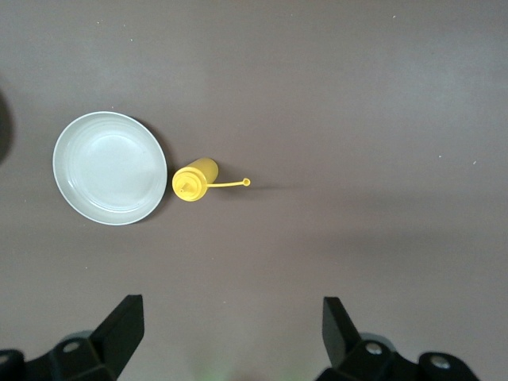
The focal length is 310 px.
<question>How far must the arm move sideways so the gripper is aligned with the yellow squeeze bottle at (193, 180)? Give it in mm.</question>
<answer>left: 69 millimetres</answer>
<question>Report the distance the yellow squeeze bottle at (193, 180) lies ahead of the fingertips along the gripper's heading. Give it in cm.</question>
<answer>roughly 24.7 centimetres</answer>
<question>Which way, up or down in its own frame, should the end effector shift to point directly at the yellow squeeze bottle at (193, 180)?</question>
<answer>up</answer>
